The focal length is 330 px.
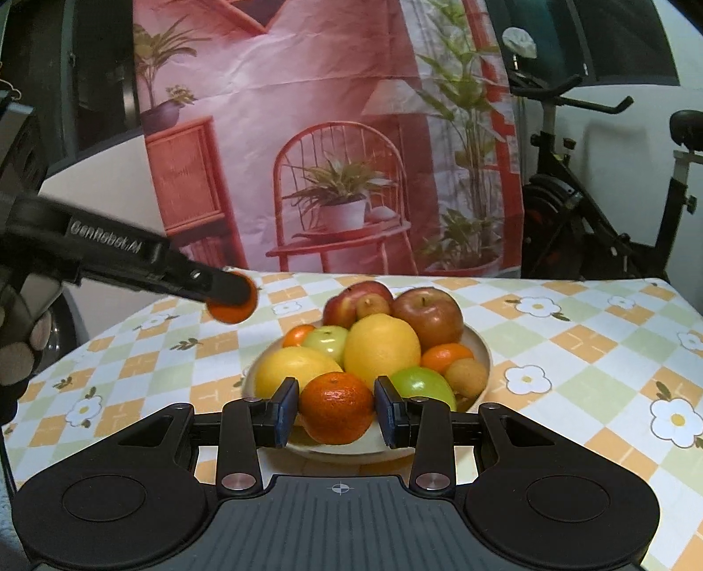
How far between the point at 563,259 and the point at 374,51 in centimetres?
110.1

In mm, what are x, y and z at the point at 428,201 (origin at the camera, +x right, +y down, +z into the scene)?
(270, -297, 1111)

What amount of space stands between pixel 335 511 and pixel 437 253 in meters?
1.19

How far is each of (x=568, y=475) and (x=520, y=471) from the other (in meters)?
0.01

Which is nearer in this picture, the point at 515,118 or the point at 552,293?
the point at 552,293

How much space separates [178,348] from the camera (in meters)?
0.38

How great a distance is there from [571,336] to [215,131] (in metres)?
0.94

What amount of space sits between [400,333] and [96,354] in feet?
1.50

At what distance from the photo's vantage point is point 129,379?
31.8 cm

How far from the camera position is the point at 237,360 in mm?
339

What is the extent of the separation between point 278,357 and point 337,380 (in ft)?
0.33

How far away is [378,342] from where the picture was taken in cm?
22.3

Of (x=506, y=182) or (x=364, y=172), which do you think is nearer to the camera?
(x=364, y=172)

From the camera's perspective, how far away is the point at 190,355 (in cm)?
35.9

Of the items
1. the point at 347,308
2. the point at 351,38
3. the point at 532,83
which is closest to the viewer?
the point at 347,308

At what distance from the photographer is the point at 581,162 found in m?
1.26

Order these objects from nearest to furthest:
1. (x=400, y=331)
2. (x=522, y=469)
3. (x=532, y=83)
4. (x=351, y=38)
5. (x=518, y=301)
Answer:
(x=522, y=469) → (x=400, y=331) → (x=518, y=301) → (x=351, y=38) → (x=532, y=83)

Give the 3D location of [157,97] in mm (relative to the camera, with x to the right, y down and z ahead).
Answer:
(-550, -558, 721)

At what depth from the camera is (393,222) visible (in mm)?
1092

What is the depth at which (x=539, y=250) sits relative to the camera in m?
1.30

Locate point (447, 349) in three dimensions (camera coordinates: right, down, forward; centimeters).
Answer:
(7.1, 4.7, 23.5)

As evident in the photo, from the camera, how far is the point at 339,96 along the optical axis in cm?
89.5
